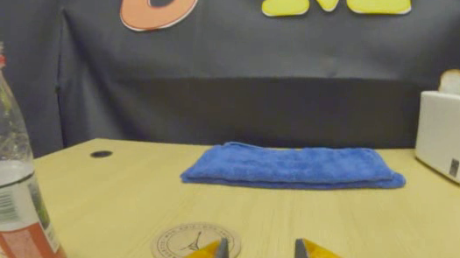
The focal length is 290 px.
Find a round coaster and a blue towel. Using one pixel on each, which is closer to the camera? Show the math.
Round coaster: pixel (182, 239), depth ≈ 27.5 cm
Blue towel: pixel (237, 164), depth ≈ 48.3 cm
Compare the depths: 27.5 < 48.3
Closer: round coaster
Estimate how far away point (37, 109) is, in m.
0.723
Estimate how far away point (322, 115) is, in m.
0.635
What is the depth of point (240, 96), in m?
0.677
